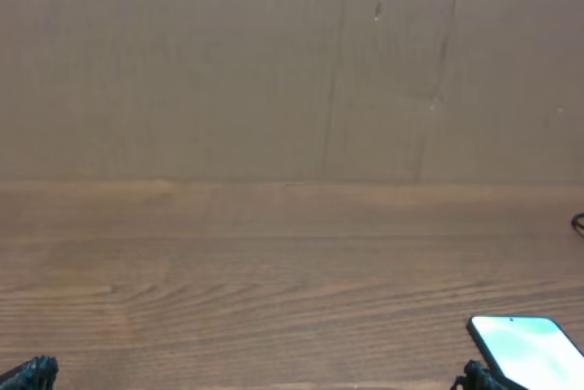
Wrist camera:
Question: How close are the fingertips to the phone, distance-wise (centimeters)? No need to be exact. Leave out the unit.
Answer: 32

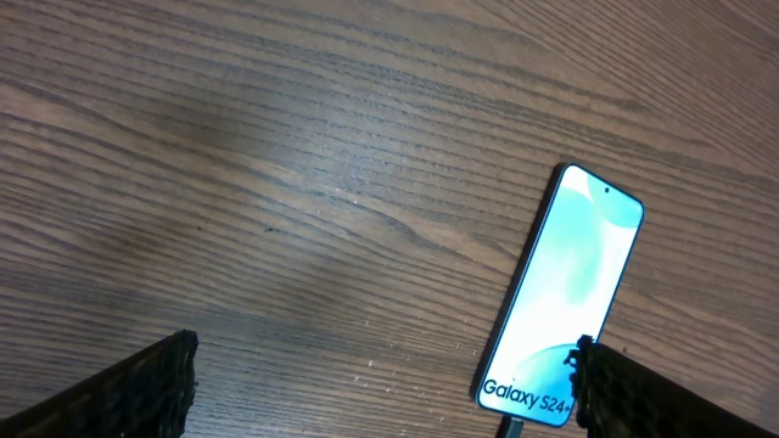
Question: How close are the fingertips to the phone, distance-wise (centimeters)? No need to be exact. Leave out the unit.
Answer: 18

